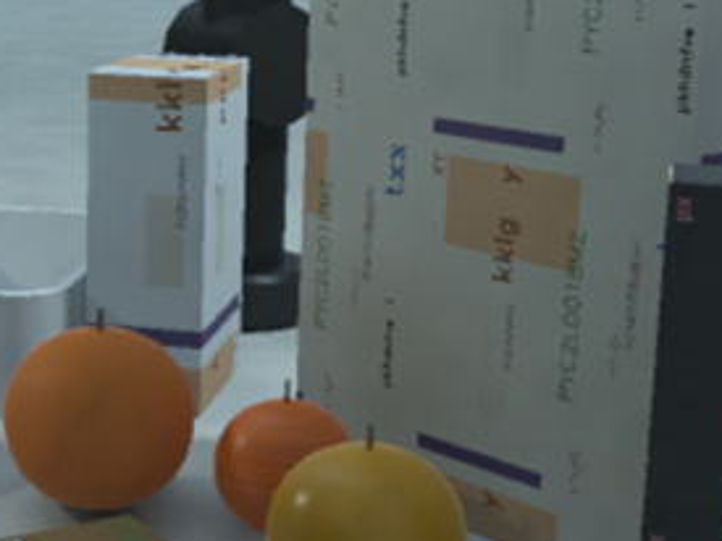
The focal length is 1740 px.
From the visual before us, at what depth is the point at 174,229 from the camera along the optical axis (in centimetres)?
85.7

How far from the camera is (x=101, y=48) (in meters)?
2.62

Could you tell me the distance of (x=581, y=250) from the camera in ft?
2.25

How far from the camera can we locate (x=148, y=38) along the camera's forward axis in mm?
2796
